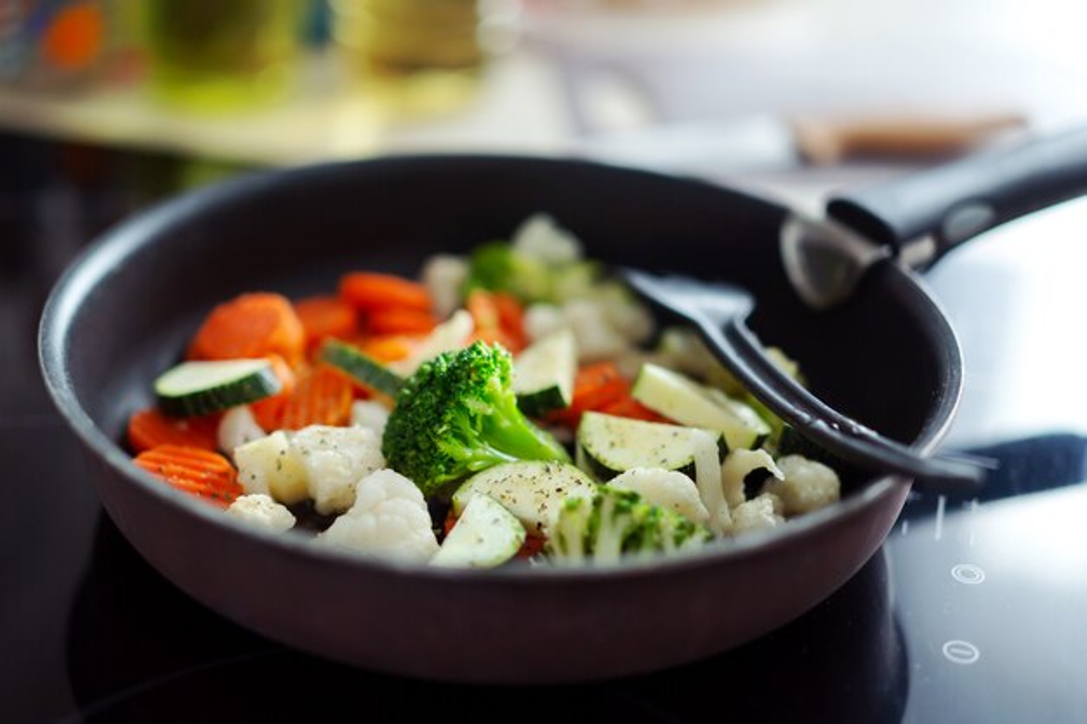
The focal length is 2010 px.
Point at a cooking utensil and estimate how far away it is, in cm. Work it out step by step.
Position in the image: (783, 389)
Edge pixels: (624, 268), (964, 493)
Apparent size = sqrt((964 - 624)^2 + (493 - 268)^2) = 408 px
True size ≈ 11.5 cm
Depth = focal length * true size / apparent size = 2010 * 11.5 / 408 = 56.7 cm
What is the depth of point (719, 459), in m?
0.57
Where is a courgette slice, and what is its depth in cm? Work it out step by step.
Position in the image: (634, 445)
Edge pixels: (577, 441), (723, 450)
Apparent size = sqrt((723 - 577)^2 + (450 - 441)^2) = 146 px
True size ≈ 4.1 cm
Depth = focal length * true size / apparent size = 2010 * 4.1 / 146 = 56.4 cm
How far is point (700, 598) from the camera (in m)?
0.48
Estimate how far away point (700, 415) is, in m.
0.59
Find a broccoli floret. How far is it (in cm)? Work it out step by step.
Position in the image: (461, 419)
Edge pixels: (382, 438), (520, 410)
Apparent size = sqrt((520 - 382)^2 + (438 - 410)^2) = 141 px
True size ≈ 3.9 cm
Depth = focal length * true size / apparent size = 2010 * 3.9 / 141 = 55.6 cm
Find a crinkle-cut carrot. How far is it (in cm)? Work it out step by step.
Position in the image: (250, 330)
Edge pixels: (193, 337), (301, 325)
Apparent size = sqrt((301 - 193)^2 + (337 - 325)^2) = 109 px
True size ≈ 3.4 cm
Depth = focal length * true size / apparent size = 2010 * 3.4 / 109 = 62.7 cm
